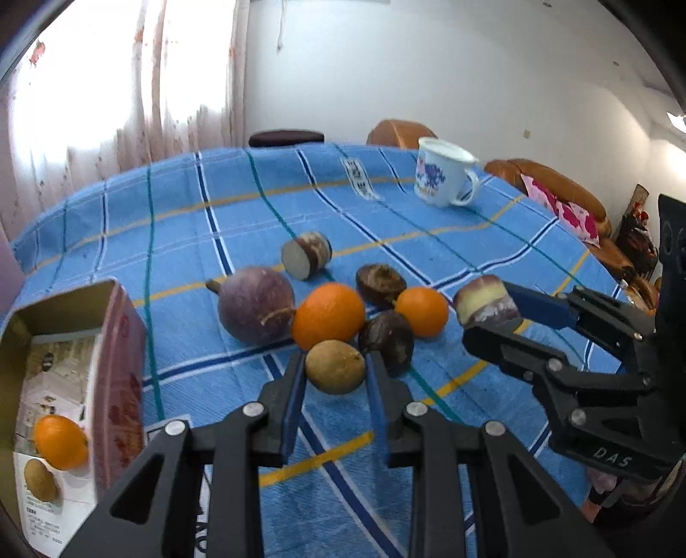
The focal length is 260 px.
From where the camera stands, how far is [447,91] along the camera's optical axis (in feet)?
5.690

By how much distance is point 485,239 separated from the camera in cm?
32.2

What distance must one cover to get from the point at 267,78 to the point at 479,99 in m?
2.020

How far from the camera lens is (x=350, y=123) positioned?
2.046m

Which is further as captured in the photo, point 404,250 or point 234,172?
point 234,172

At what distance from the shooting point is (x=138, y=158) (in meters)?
0.894

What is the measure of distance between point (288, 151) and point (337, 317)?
318 millimetres

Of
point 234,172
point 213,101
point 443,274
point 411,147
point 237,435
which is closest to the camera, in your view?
point 237,435

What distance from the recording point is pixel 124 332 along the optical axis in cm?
12.4

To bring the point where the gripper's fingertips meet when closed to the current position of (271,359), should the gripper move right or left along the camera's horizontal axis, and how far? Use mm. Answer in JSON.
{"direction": "left", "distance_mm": 40}

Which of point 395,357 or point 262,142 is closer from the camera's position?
point 395,357

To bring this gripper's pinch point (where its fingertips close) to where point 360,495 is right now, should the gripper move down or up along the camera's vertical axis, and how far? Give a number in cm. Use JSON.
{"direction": "down", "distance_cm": 6.5}

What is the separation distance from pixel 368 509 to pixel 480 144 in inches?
114.60

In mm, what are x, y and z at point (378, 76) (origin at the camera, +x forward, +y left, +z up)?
(1723, -384, 1936)

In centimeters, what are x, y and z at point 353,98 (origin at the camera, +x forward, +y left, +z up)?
(188.2, -16.8, 176.3)

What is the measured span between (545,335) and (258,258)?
0.926ft

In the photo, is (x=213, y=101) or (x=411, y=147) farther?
(x=213, y=101)

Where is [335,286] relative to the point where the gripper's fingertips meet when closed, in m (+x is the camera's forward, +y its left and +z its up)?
(0.023, -0.001, 0.039)

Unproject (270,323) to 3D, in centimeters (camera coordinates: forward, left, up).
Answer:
(14.2, 3.6, -1.6)

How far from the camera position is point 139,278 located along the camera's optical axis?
7.85 inches

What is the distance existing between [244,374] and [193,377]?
34 mm

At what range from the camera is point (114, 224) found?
0.251 metres

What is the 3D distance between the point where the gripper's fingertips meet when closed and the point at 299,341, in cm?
2.8

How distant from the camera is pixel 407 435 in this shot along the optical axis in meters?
0.070

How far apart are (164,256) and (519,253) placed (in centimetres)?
44.5

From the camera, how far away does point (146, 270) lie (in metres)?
0.209

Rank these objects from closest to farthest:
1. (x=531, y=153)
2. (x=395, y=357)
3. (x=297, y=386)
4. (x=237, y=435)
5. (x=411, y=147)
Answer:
(x=237, y=435)
(x=297, y=386)
(x=395, y=357)
(x=411, y=147)
(x=531, y=153)
